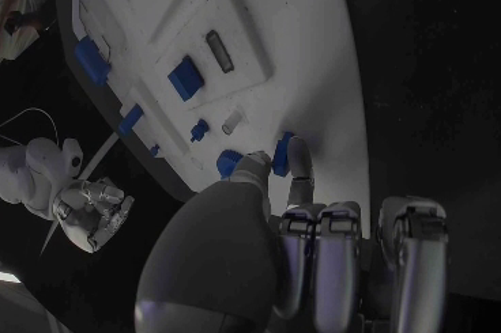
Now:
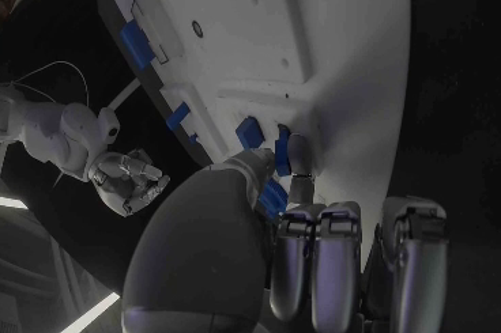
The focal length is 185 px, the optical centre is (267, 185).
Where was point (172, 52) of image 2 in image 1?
[114, 43]
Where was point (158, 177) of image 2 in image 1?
[120, 198]
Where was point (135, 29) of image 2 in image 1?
[87, 44]
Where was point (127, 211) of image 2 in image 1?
[93, 246]
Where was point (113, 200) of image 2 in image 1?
[78, 235]
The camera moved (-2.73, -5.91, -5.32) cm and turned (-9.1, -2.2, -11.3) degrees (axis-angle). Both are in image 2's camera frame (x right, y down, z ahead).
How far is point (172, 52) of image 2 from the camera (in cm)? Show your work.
Match in image 1: (114, 43)
Lens distortion: too large to triangulate
Depth ≈ 17.1 cm
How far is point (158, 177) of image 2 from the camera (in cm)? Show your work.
Match in image 1: (120, 198)
Lens distortion: too large to triangulate
Depth ≈ 30.5 cm
